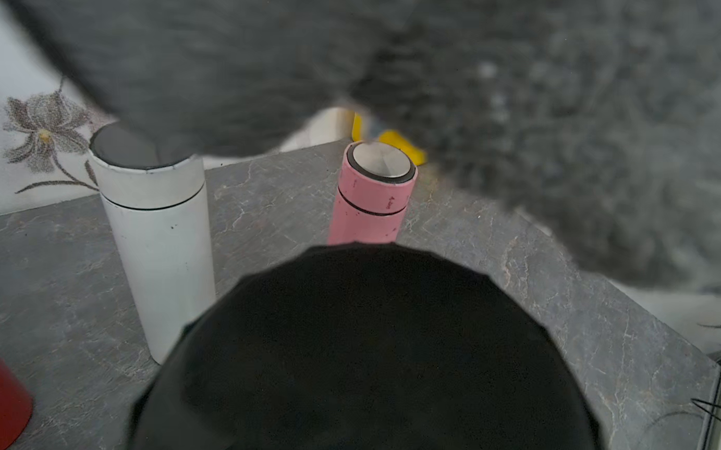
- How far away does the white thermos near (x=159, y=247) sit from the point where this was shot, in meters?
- 0.246 meters
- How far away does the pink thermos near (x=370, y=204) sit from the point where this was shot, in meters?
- 0.264 meters
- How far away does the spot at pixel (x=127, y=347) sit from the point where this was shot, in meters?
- 0.356 meters
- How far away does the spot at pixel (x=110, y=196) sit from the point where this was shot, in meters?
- 0.225 meters
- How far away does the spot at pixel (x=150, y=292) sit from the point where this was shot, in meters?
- 0.276 meters
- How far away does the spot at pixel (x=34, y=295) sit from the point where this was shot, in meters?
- 0.375 meters
